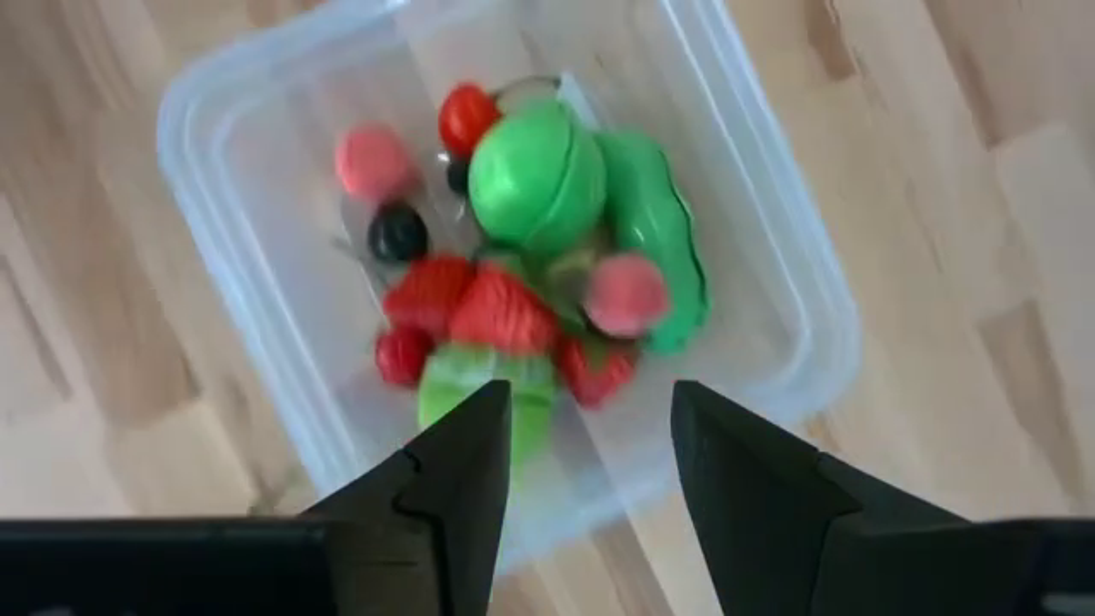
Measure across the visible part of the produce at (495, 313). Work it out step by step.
Actual span ≈ 3.6 cm
Opposite edges: (462, 297), (555, 343)
Span in the image = √((555 − 462)² + (343 − 297)²) = 104 px
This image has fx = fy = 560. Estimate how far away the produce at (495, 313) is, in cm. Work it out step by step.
Distance = focal length × actual span ÷ span in the image = 560 × 3.6 ÷ 104 = 19.4 cm
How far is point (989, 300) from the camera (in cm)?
25.8
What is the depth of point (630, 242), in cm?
19.7
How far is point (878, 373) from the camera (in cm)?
24.9
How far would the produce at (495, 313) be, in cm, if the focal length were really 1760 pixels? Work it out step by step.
Distance = focal length × actual span ÷ span in the image = 1760 × 3.6 ÷ 104 = 60.9 cm
